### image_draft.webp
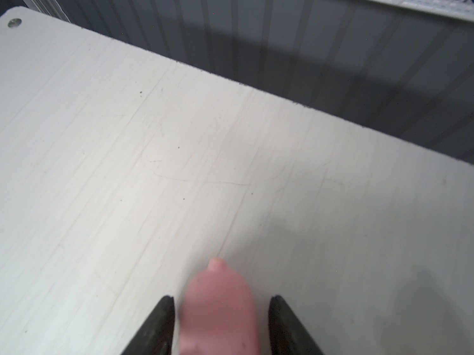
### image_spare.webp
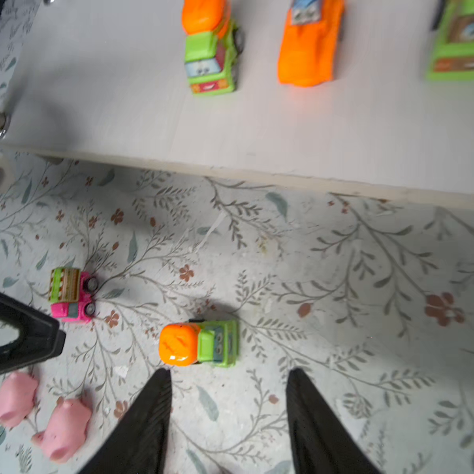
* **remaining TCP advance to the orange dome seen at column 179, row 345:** 2.6 in.
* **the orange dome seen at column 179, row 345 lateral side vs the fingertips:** Left.
